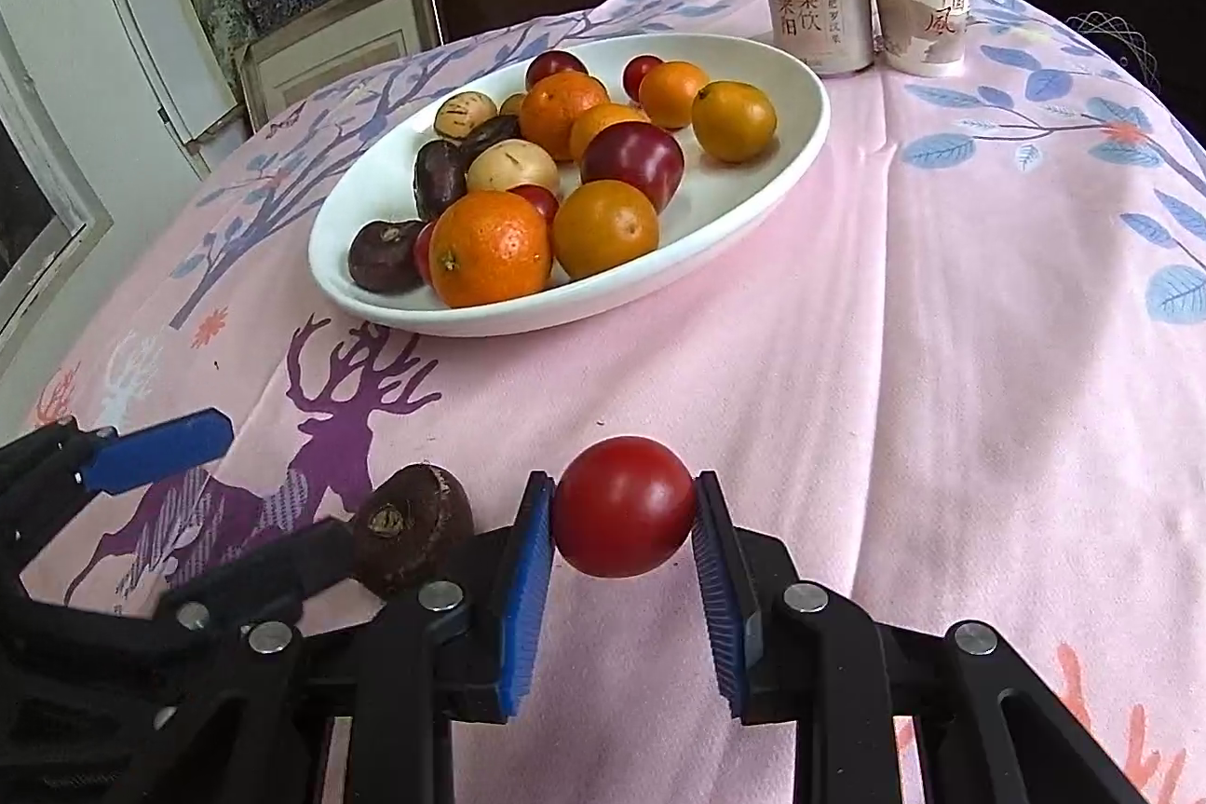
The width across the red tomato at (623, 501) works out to 2.8cm.
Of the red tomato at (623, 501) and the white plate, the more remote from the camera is the white plate.
